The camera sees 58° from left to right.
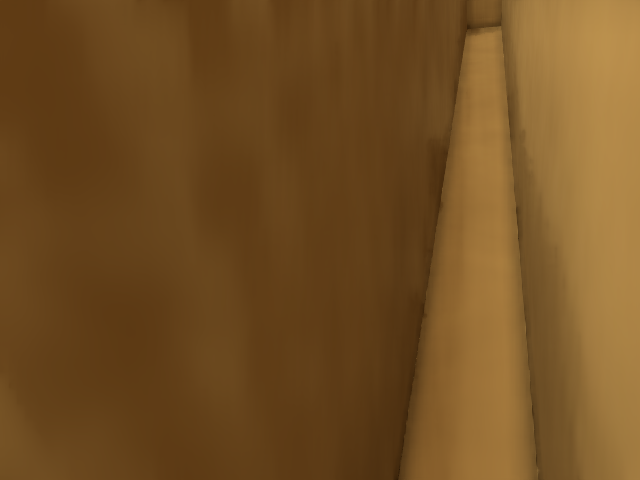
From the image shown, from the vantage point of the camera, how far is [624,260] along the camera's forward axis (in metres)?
0.360

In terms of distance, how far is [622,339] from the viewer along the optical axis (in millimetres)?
361

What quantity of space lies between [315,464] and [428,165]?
36.06 inches

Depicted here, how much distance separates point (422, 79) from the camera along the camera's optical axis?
1090 millimetres

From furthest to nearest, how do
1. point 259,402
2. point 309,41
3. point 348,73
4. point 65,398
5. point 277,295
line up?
point 348,73 → point 309,41 → point 277,295 → point 259,402 → point 65,398

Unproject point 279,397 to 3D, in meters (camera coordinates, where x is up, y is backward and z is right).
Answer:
(-0.094, -0.344, -0.024)

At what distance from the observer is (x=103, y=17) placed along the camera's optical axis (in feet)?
0.586

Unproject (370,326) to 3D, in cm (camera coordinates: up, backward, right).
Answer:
(-9.4, -62.5, 5.5)

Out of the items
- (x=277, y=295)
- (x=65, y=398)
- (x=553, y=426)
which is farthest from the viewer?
(x=553, y=426)

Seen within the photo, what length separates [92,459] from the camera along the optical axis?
17.8 centimetres

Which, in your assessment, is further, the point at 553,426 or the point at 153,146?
the point at 553,426

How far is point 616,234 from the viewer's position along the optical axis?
383 millimetres

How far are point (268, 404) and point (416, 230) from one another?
2.475ft

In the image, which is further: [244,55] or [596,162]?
[596,162]

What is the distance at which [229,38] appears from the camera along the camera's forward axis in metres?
0.266

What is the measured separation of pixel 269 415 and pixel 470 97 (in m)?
2.252

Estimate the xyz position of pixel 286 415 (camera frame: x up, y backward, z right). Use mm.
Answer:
(-109, -357, -21)

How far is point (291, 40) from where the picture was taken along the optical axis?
0.351 m

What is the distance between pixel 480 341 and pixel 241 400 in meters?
0.891

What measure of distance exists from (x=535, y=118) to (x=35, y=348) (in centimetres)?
99.6

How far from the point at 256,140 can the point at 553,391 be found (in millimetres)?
549

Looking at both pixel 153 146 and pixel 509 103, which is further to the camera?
pixel 509 103

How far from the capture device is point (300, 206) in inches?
14.79
